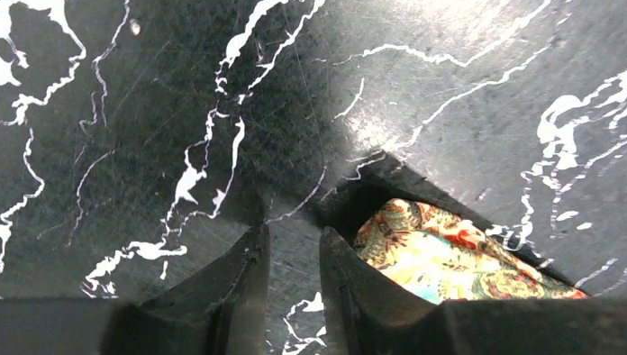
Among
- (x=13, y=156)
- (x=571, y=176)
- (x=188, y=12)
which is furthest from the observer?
(x=571, y=176)

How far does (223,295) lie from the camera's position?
8.0cm

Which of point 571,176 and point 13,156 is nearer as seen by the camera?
point 13,156

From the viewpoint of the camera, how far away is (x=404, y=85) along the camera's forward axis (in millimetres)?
124

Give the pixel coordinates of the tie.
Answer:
(446, 260)

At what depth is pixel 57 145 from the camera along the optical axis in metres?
0.127

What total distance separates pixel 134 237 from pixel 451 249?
0.125 metres

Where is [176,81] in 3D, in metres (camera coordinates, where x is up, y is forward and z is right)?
(0.029, 0.118, -0.042)

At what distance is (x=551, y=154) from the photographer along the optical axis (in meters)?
0.143

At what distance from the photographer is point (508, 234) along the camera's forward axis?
164 mm

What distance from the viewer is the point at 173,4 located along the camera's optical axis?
0.106 m

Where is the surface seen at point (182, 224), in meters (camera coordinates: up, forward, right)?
(-0.019, 0.150, -0.051)

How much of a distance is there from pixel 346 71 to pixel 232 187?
0.190ft

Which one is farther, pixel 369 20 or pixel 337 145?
pixel 337 145

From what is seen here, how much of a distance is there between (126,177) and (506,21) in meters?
0.133

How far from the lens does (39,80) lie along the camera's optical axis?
4.53 inches

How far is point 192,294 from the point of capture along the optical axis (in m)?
0.079

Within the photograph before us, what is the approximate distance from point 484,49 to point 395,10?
0.030 m
